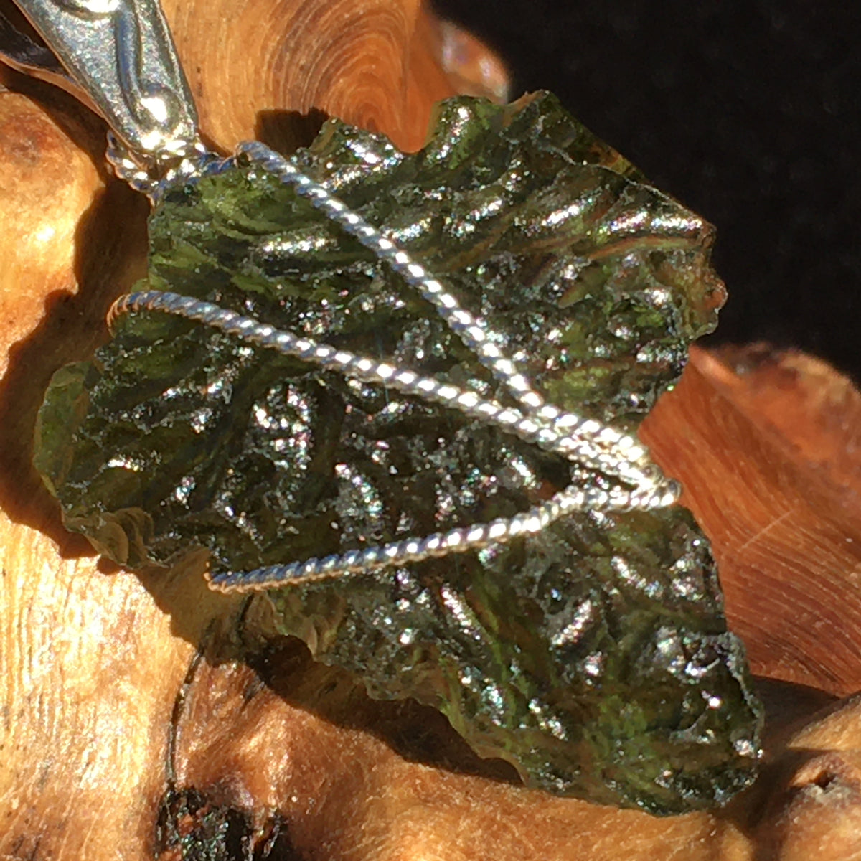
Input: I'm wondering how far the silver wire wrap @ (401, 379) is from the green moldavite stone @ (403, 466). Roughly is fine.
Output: Best guess: 3 mm.
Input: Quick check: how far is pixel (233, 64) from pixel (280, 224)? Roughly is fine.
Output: Around 13 mm.
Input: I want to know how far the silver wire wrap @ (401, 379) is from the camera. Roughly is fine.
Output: About 50 mm from the camera.
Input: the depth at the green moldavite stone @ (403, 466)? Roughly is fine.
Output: Roughly 50 mm.
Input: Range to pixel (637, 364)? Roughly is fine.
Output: 52 mm from the camera.
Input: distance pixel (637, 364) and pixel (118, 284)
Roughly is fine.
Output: Around 21 mm.
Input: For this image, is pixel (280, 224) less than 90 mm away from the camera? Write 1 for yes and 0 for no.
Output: 1
